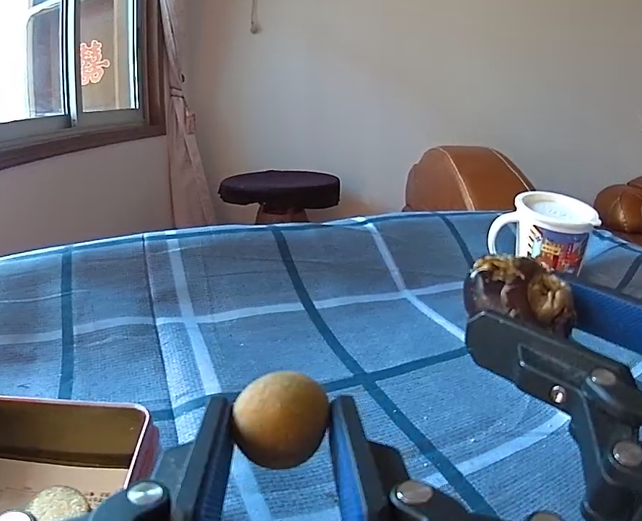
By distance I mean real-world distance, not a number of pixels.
Q: I'm wondering how far the spot at pixel 446,37 is from the spot at pixel 66,112.
A: About 1.99 metres apart.
Q: Is the spot at pixel 347,210 nearer than 1.1 metres to the camera or not? True or false?
A: False
Q: Looking at this photo, what's the depth of the spot at pixel 378,11?
A: Roughly 2.21 metres from the viewpoint.
Q: Identify the one closer to the camera: the spot at pixel 126,8 or the spot at pixel 446,37.
A: The spot at pixel 126,8 is nearer the lens.
Q: How far is it from the spot at pixel 347,210 over to the spot at pixel 378,11?
A: I get 1.20 metres.
Q: does the spot at pixel 62,101 sit further than 0.7 metres away from the lens
True or false?
A: True
Q: How far from the camera would you say the spot at pixel 66,112 is?
A: The depth is 1.54 metres.
